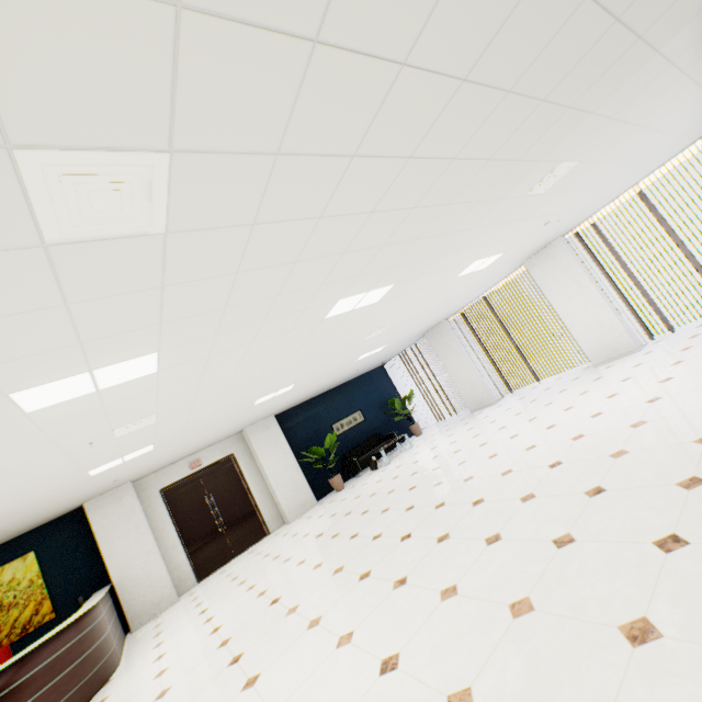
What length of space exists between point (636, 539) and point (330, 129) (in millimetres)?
3322

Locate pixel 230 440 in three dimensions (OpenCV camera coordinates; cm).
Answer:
(-359, 267, 1050)

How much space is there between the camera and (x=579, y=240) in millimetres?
8484

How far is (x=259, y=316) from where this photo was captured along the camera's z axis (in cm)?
344

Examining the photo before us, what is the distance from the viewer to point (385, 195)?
2592 mm

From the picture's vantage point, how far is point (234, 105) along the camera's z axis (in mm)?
1397

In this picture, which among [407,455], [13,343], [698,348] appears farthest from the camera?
[407,455]

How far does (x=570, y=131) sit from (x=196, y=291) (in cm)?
355

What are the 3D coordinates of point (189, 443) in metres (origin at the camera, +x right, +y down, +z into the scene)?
(-3.70, 2.12, 8.03)

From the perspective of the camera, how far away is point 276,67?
1346 millimetres

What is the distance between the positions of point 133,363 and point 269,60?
257 centimetres

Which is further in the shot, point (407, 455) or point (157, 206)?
point (407, 455)

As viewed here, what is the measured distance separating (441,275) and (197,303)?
162 inches

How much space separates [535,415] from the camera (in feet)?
23.0

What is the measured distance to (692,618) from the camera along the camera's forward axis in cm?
179

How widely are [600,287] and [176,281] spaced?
8.84m

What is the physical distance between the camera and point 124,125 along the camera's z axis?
4.13ft

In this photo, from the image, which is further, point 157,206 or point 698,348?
point 698,348

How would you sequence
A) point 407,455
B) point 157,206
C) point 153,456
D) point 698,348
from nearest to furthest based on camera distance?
point 157,206 < point 698,348 < point 153,456 < point 407,455

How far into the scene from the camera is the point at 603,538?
105 inches

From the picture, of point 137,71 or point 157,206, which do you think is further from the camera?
point 157,206

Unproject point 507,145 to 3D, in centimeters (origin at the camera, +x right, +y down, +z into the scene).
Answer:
(126, -166, 284)

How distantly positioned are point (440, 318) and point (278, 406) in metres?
5.38
